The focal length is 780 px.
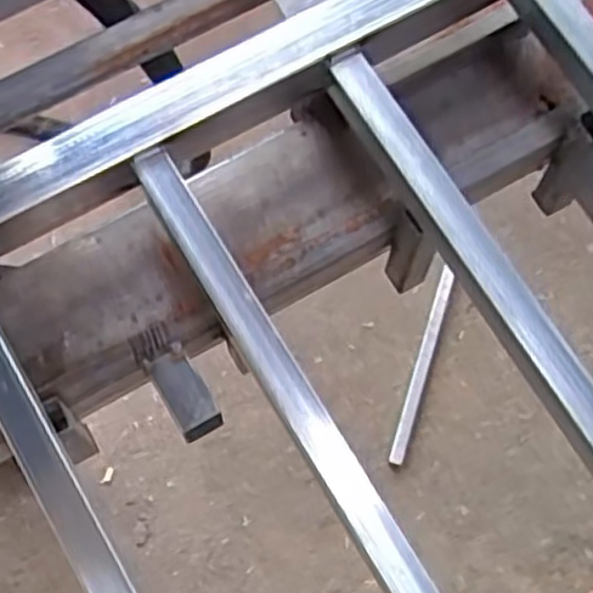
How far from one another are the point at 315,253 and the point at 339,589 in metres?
0.795

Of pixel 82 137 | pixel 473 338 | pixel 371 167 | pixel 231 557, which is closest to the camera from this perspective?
pixel 82 137

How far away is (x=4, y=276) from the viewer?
0.480 metres

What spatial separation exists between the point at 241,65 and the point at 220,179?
0.083m

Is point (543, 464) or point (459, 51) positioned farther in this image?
point (543, 464)

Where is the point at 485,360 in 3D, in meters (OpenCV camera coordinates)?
(0.309, 0.110, 1.291)

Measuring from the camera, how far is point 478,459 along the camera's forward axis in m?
1.240

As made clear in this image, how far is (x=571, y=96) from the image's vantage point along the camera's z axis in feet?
1.682

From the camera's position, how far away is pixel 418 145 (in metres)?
0.432

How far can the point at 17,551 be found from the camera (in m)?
1.124

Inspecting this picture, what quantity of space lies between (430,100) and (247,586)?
84.4 cm

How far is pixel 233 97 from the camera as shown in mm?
438

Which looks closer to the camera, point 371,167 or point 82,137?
point 82,137

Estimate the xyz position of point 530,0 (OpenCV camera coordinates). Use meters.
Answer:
(0.132, -0.163, 0.486)

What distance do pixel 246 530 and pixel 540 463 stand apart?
476 mm

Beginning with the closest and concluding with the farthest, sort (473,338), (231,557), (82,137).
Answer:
(82,137) → (231,557) → (473,338)

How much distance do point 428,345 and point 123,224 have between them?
0.860 m

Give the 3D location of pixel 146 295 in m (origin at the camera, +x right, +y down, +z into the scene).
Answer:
(-0.091, 0.002, 0.472)

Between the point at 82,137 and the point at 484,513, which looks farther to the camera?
the point at 484,513

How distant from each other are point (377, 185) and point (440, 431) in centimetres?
84.9

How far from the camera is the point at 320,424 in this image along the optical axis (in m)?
0.370

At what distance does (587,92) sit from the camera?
473 millimetres

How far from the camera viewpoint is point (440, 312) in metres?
1.290
